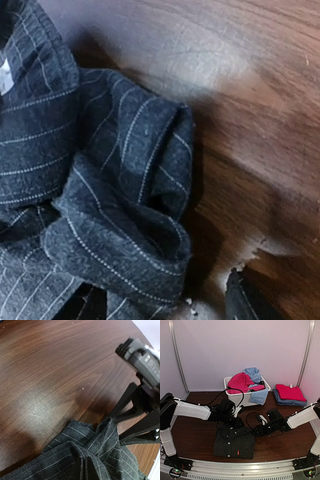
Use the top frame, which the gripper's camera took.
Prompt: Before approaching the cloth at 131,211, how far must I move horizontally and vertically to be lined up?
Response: 1.1 cm to the left / 2.9 cm up

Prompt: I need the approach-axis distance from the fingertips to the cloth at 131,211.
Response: roughly 0.9 cm

